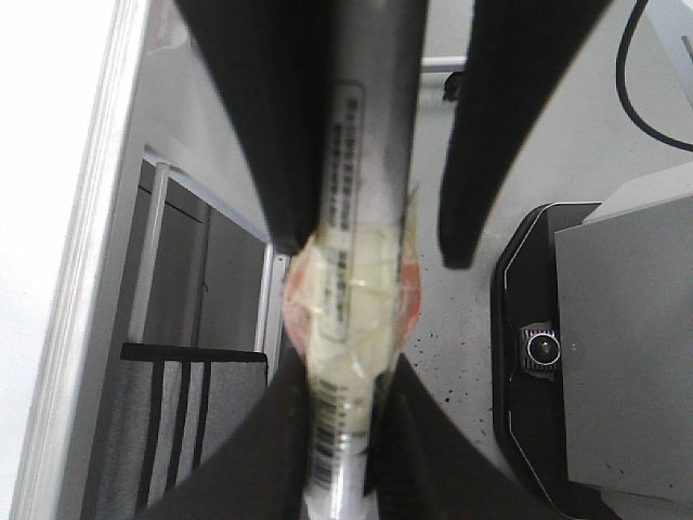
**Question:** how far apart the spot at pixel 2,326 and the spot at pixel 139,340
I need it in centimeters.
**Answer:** 13.8 cm

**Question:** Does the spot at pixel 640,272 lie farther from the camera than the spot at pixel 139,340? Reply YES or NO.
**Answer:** YES

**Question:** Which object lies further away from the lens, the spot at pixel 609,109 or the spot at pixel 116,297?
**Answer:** the spot at pixel 609,109

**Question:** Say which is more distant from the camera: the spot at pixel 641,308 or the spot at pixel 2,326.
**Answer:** the spot at pixel 641,308

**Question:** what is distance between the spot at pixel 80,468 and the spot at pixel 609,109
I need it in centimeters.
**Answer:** 110.8 cm

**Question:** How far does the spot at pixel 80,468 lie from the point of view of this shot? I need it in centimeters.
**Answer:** 27.2 cm

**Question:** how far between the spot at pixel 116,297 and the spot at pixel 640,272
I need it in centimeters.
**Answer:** 56.7 cm

